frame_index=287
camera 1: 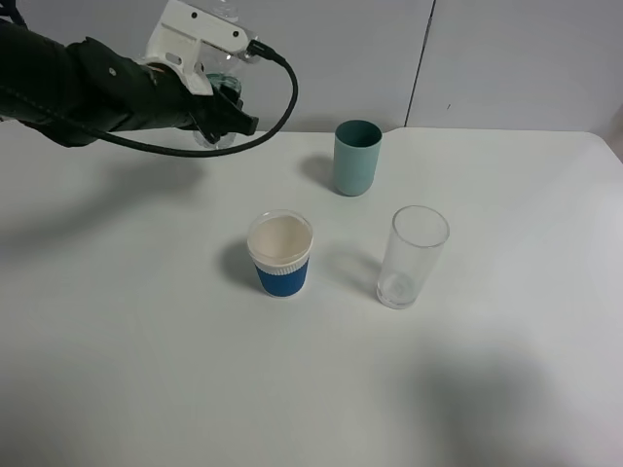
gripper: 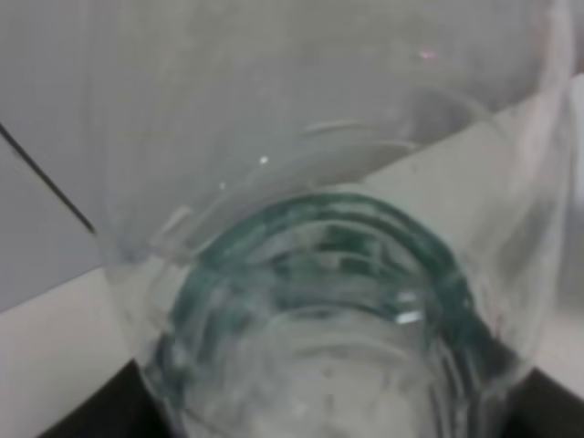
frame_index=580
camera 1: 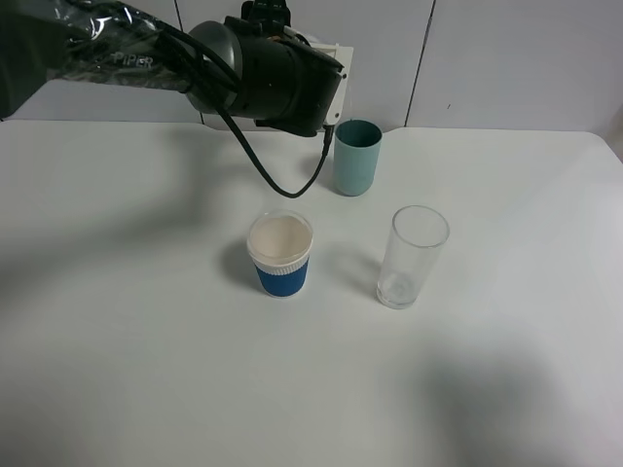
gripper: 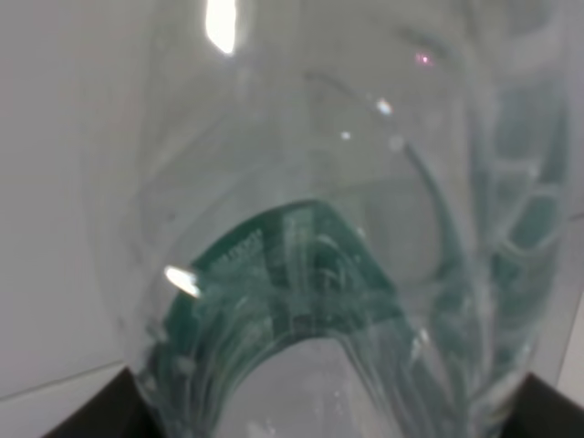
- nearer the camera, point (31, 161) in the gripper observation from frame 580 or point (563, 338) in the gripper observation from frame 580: point (31, 161) in the gripper observation from frame 580
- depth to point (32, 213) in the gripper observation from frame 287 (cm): 30
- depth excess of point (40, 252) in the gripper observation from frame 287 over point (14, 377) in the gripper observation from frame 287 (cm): 5
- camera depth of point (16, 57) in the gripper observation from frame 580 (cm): 19
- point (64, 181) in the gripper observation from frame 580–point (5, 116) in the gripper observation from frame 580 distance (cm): 3
